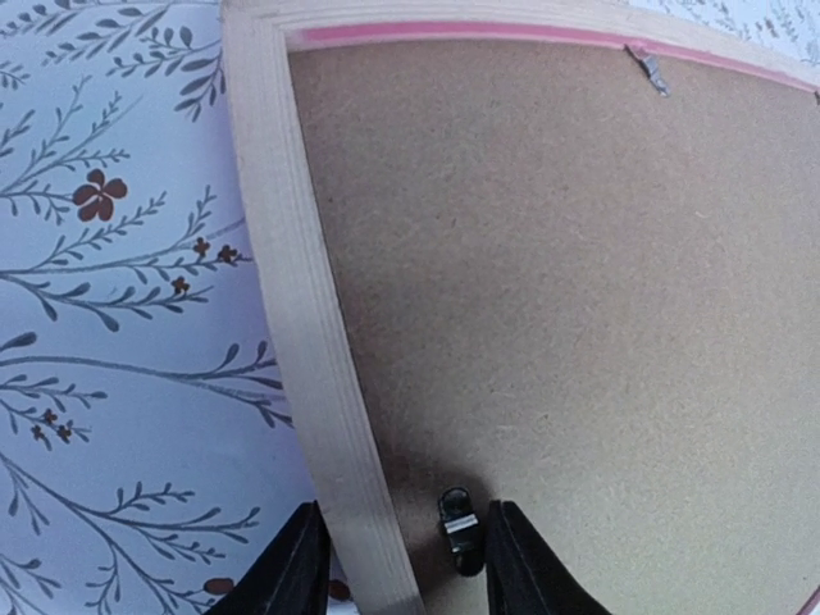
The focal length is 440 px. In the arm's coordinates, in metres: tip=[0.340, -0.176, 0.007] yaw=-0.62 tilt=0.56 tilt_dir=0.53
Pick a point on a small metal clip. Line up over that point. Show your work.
Small metal clip: pixel (647, 60)
Going straight down, the gripper lands at: (403, 516)
Error right in the image ≈ 0.090 m
Error up in the image ≈ 0.142 m
Image right, in the arm's axes = (cos(yaw), sin(yaw)) = (cos(-0.62), sin(-0.62)) = (0.814, -0.581)
Image up, in the arm's axes = (-sin(yaw), cos(yaw)) = (0.581, 0.814)
Move = error right * image right + error up * image up = 0.090 * (0.814, -0.581) + 0.142 * (0.581, 0.814) = (0.156, 0.063) m
New position = tip + move = (0.340, -0.176) + (0.156, 0.063) = (0.496, -0.113) m
Distance to move = sqrt(0.156^2 + 0.063^2) = 0.168 m
Lined up to begin with (within 0.02 m)? 0.168 >= 0.02, so no
